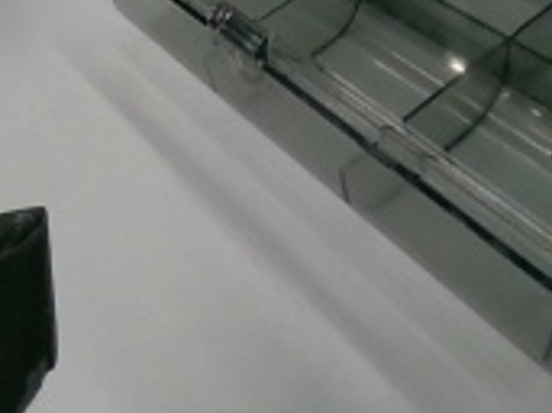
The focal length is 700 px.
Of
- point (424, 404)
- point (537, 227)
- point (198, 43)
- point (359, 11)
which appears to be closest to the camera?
point (537, 227)

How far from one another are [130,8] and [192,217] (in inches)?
3.25

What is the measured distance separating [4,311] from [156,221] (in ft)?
0.422

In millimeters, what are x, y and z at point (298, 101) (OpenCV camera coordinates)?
(6, -25, 167)

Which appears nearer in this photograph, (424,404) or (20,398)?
(20,398)

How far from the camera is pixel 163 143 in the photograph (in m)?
0.222

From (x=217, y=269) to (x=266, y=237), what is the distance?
0.016 meters

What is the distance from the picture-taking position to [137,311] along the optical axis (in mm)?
189

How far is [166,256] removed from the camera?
0.646ft

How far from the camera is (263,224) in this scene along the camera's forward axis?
0.197m

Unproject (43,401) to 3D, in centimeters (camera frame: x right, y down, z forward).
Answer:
(-5.8, 4.8, 17.9)

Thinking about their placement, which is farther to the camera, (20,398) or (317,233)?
(317,233)

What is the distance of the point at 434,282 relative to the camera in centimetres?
17.8

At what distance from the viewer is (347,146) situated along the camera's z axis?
0.537ft

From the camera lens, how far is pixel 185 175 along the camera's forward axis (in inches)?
8.37

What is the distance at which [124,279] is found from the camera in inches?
7.69

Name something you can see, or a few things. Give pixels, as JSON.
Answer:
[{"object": "box", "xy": [479, 50]}]

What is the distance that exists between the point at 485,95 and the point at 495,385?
3.36 inches
